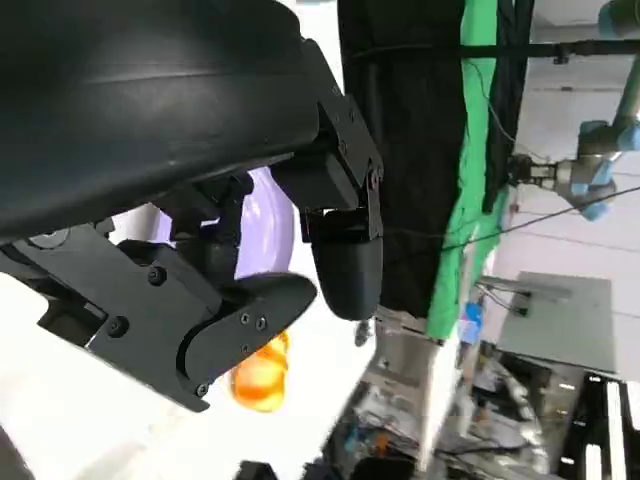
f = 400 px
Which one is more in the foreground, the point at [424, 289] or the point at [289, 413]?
the point at [289, 413]

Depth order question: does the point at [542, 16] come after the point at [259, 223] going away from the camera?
yes

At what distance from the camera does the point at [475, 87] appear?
839 millimeters

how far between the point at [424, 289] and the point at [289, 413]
581 millimeters

